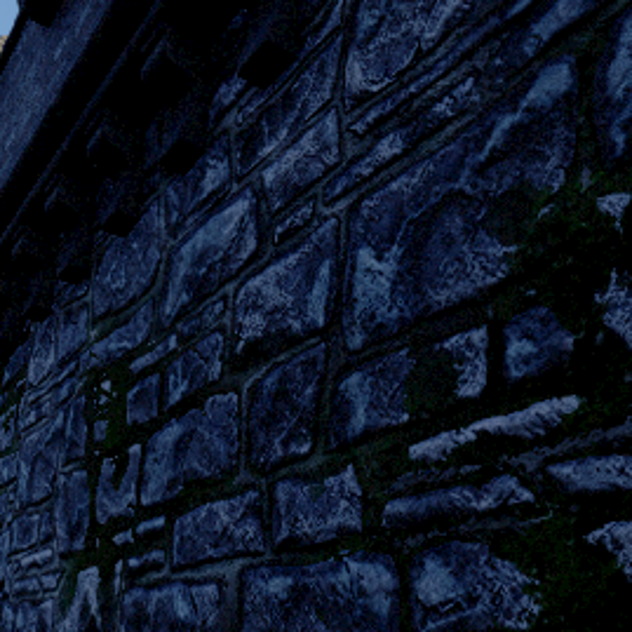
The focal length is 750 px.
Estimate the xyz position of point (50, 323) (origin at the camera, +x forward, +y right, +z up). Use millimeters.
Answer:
(7430, -2642, -106)

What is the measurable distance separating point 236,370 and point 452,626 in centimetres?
211

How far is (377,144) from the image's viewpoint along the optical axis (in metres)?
3.80

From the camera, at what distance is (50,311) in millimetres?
7464

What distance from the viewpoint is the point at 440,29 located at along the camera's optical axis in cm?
366

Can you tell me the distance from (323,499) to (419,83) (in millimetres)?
1880

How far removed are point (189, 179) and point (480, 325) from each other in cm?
311

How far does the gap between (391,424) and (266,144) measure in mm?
2177

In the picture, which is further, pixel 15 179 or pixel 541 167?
pixel 15 179

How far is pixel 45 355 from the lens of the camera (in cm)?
732

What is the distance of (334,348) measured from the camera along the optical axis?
3597mm

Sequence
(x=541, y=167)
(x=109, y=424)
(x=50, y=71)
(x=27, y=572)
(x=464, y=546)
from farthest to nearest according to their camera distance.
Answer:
(x=50, y=71) → (x=27, y=572) → (x=109, y=424) → (x=541, y=167) → (x=464, y=546)

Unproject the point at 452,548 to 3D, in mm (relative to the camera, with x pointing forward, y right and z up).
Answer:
(2678, 497, -857)

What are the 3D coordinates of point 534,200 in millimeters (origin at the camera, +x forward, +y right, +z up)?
(2912, 765, 370)

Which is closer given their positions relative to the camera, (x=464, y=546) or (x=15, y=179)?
(x=464, y=546)

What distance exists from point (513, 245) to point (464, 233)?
27 cm

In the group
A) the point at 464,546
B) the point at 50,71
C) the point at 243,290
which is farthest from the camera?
the point at 50,71

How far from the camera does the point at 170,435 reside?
15.5 feet

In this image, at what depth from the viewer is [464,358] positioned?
2.93 metres

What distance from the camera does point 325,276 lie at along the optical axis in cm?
383

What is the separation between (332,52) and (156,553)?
118 inches

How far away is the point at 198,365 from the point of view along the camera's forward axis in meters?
4.66
